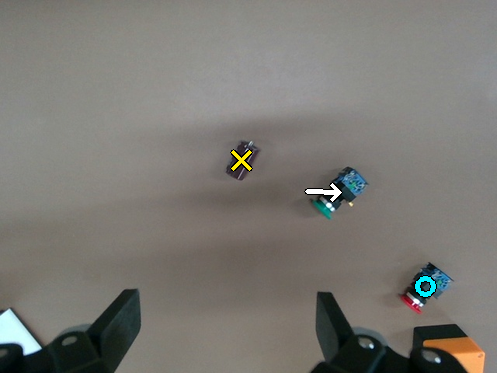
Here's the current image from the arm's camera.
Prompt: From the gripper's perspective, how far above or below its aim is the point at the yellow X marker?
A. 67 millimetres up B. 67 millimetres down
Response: A

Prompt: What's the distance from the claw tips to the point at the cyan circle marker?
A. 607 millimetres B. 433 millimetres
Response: B

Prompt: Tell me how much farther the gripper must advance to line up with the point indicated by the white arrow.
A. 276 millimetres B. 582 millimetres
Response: A

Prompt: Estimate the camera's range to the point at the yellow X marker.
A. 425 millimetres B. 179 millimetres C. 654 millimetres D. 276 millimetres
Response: A

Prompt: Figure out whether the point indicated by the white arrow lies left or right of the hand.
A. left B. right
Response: B

